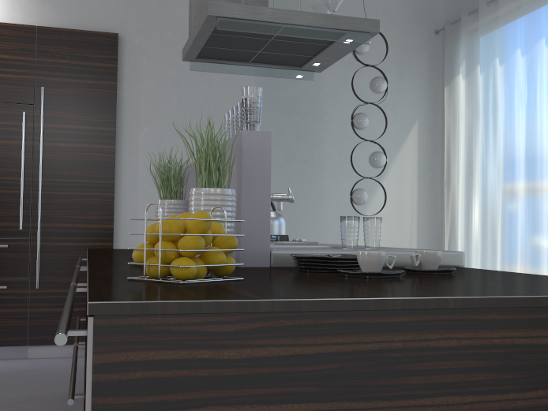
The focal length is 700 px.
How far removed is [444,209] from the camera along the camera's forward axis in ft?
22.9

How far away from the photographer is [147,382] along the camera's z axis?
1122 mm

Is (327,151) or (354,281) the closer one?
(354,281)

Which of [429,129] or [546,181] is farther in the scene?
[429,129]

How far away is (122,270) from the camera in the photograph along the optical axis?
1.96 m

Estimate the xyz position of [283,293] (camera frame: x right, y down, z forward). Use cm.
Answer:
(2, 16, 129)

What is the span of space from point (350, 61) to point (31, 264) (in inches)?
142

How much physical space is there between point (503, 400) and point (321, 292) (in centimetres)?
39

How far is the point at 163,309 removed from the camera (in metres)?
1.13

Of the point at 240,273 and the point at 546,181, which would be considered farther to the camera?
the point at 546,181

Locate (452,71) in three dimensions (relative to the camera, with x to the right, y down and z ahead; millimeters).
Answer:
(1770, -1328, 6876)

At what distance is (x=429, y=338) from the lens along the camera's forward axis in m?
1.25

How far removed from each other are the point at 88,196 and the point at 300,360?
176 inches

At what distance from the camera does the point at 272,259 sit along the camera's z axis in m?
2.30

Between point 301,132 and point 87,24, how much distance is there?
7.46ft

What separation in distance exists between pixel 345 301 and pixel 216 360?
0.79 feet

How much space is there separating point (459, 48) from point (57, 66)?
377 centimetres

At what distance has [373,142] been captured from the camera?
20.7 ft

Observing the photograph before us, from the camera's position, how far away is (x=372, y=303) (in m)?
1.22

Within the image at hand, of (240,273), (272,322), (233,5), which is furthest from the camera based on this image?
(233,5)

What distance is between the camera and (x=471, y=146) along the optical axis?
6505 millimetres

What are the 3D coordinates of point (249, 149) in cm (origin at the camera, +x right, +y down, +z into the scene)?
(-8, -18, 229)

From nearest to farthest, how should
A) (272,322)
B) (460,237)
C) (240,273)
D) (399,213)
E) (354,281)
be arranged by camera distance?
1. (272,322)
2. (354,281)
3. (240,273)
4. (460,237)
5. (399,213)
